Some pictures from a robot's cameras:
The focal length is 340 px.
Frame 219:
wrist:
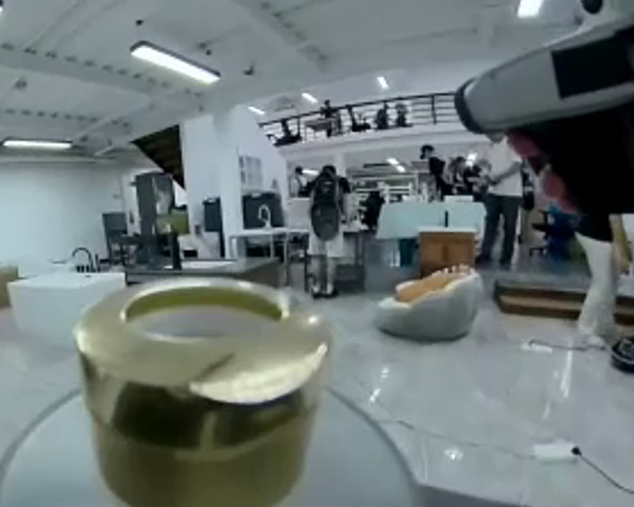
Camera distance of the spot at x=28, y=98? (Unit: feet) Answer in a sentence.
The distance between the lens and the spot at x=28, y=98 is 11.3 ft.
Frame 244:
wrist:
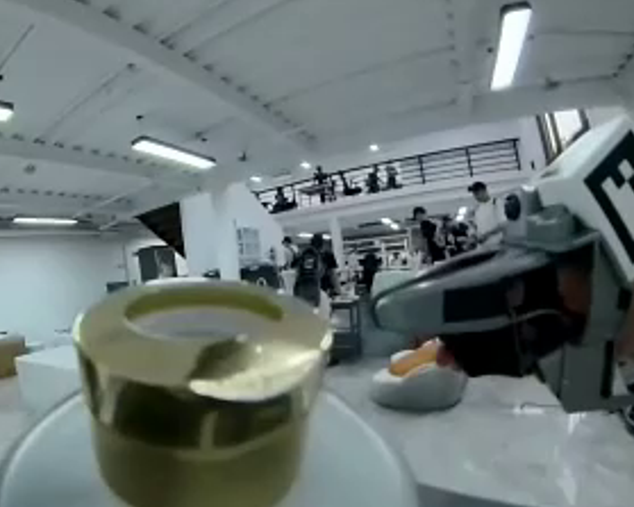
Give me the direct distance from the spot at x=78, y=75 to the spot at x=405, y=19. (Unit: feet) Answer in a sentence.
The segment joining the spot at x=78, y=75 and the spot at x=405, y=19 has a length of 8.5 ft.
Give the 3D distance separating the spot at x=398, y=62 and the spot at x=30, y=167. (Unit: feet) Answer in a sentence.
The Euclidean distance from the spot at x=398, y=62 to the spot at x=30, y=167 measures 14.4 ft.
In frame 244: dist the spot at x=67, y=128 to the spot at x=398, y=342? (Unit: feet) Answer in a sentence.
The Euclidean distance from the spot at x=67, y=128 to the spot at x=398, y=342 measures 15.8 ft.
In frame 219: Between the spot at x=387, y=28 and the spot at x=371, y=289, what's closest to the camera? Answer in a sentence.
For the spot at x=387, y=28 versus the spot at x=371, y=289, closer to the camera is the spot at x=387, y=28.
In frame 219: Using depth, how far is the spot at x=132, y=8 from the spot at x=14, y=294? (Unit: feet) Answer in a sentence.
A string stretched from the spot at x=132, y=8 to the spot at x=14, y=294 would measure 10.6 ft.
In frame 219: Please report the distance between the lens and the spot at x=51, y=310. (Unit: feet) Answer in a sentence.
The spot at x=51, y=310 sits 8.3 ft from the camera.
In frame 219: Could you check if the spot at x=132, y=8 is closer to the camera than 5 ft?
nope
